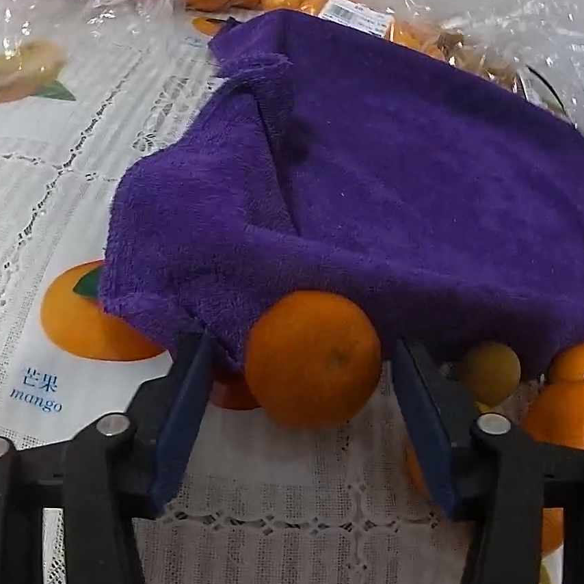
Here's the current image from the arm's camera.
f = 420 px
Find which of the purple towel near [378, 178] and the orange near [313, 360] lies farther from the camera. the purple towel
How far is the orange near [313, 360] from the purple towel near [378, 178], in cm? about 12.6 cm
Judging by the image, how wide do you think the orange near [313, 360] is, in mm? about 38 mm
